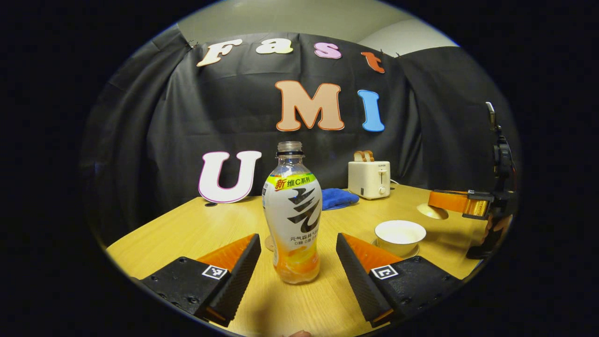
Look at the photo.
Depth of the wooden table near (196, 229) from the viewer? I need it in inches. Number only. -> 11.3
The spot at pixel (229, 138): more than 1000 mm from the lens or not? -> No.
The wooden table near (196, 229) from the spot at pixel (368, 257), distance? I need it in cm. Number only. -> 38.1
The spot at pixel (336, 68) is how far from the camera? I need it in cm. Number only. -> 71.0
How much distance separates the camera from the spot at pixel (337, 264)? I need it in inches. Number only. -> 7.1
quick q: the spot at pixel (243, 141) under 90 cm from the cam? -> Yes.
